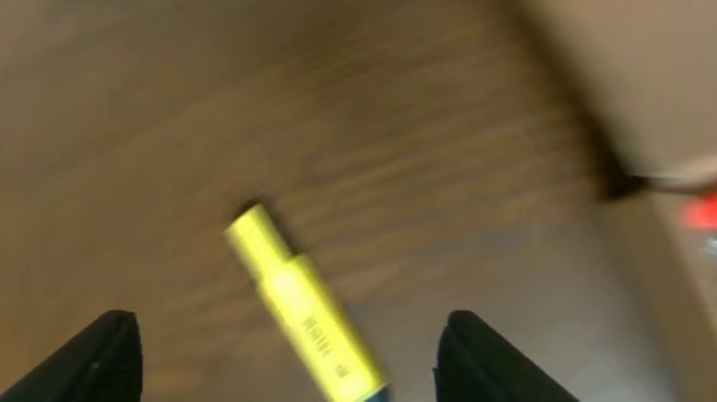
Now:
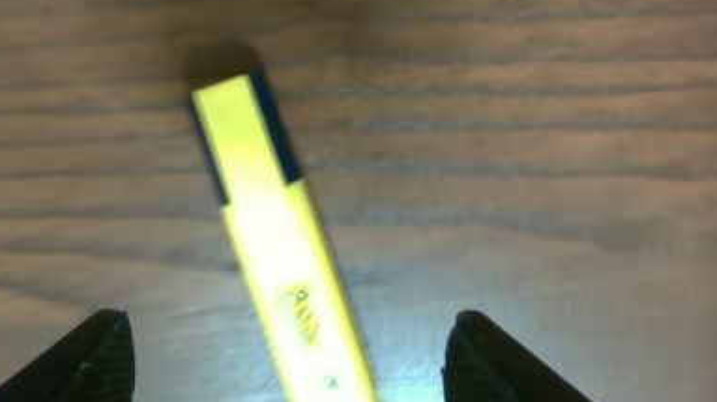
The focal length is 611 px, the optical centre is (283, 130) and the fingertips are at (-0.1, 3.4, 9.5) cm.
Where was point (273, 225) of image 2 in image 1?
[289, 284]
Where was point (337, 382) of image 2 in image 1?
[347, 371]
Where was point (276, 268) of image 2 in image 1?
[295, 309]
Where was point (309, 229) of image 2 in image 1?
[309, 282]
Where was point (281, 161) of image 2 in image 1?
[290, 248]
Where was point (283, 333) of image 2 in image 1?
[309, 348]
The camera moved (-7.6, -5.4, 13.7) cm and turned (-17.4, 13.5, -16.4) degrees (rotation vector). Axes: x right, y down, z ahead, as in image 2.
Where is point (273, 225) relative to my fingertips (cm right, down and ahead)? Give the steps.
In image 1: (289, 284)
Lens distortion: small
Corrected for the turn = (289, 284) rotated by (17.4, -13.5, 16.4) degrees = (128, 73)
Parallax in y = 73 − 225 = -152 px
Pixels from centre = 73 − 130 = -57 px
Depth = (focal length × move down − pixels from centre × move ahead) ÷ parallax = (611 × (-5.4) − (-57) × 13.7) ÷ (-152) = (-3299.4 − (-780.9)) ÷ (-152) = -2518.5 ÷ (-152) = 16.6 cm
Right of the camera = (x − centre x) × depth ÷ focal length = (273 − 283) × 16.6 ÷ 611 = -0.3 cm
Down from the camera = (y − centre y) × depth ÷ focal length = (225 − 130) × 16.6 ÷ 611 = 2.6 cm
From the fingertips = (right, down, depth) − fingertips = (-0.3, 2.6, 16.6) − (-0.1, 3.4, 9.5) = (-0.2, -0.8, 7.1) cm
Would closing now pinch that exact spot? no
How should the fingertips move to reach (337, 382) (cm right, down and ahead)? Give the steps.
In image 1: (347, 371)
Lens distortion: small
Corrected for the turn = (347, 371) rotated by (17.4, -13.5, 16.4) degrees = (162, 165)
Parallax in y = 165 − 382 = -217 px
Pixels from centre = 165 − 130 = 35 px
Depth = (focal length × move down − pixels from centre × move ahead) ÷ parallax = (611 × (-5.4) − 35 × 13.7) ÷ (-217) = (-3299.4 − 479.5) ÷ (-217) = -3778.9 ÷ (-217) = 17.4 cm
Right of the camera = (x − centre x) × depth ÷ focal length = (337 − 283) × 17.4 ÷ 611 = 1.5 cm
Down from the camera = (y − centre y) × depth ÷ focal length = (382 − 130) × 17.4 ÷ 611 = 7.2 cm
From the fingertips = (right, down, depth) − fingertips = (1.5, 7.2, 17.4) − (-0.1, 3.4, 9.5) = (1.6, 3.8, 7.9) cm
Would closing now pinch that exact spot? no
